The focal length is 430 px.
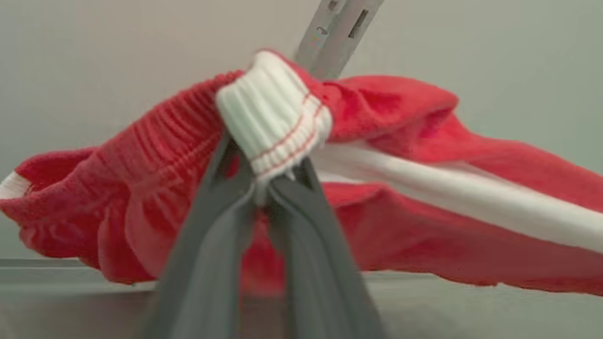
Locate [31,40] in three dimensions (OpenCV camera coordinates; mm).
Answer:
(-236, -111, 329)

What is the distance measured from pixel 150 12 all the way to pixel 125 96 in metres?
0.093

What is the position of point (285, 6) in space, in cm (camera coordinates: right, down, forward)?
(-1.5, -16.2, 40.2)

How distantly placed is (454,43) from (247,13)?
270 millimetres

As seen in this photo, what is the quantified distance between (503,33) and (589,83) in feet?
0.714

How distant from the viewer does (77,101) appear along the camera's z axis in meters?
0.382

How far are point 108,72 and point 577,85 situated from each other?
0.652m

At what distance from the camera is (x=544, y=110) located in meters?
0.665

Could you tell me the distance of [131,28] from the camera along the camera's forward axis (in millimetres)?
356

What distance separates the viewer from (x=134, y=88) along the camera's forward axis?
0.397 meters

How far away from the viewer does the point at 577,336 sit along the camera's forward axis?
48.6 cm

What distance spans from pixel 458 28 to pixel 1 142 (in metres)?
0.521

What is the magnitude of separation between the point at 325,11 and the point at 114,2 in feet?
0.692

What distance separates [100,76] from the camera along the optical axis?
376mm

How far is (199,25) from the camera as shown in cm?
38.0

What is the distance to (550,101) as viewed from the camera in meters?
0.656

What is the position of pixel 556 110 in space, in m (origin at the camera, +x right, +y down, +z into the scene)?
(0.382, -0.091, 0.675)

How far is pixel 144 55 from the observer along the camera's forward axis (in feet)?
1.242
